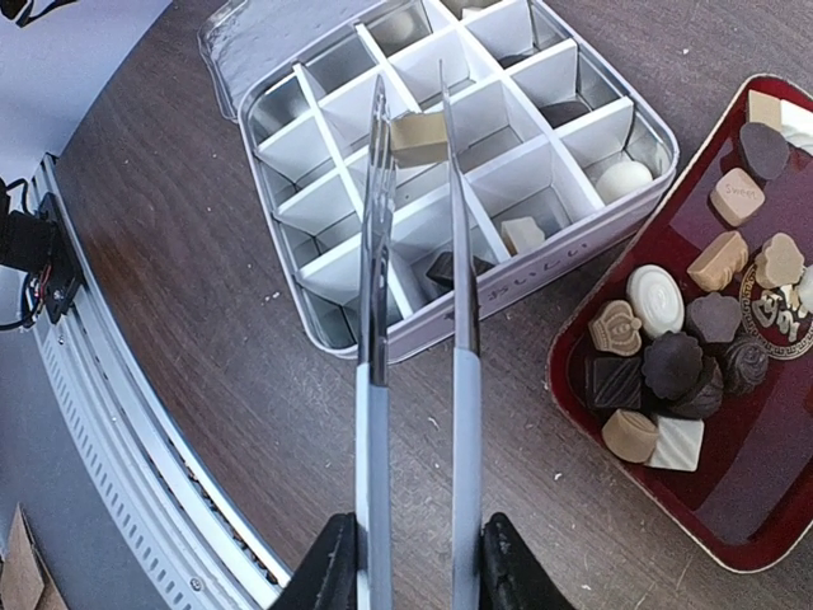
When handing tools across in bottom-to-top image order, which of the loose chocolates at [670, 366] or the white round at [623, 179] passes over last? Answer: the white round
With the camera's rightward direction counted as positive, is the sideways correction the gripper needs to line up with the loose chocolates at [670, 366] positive or negative? Answer: positive
Turning the picture 90 degrees anticlockwise into portrait, which half would hold the white round at [623, 179], the bottom or top? Answer: top
If the image were flipped top to bottom before planning, on which side, left or right, would the red tray at [750, 508] appear? Answer: right
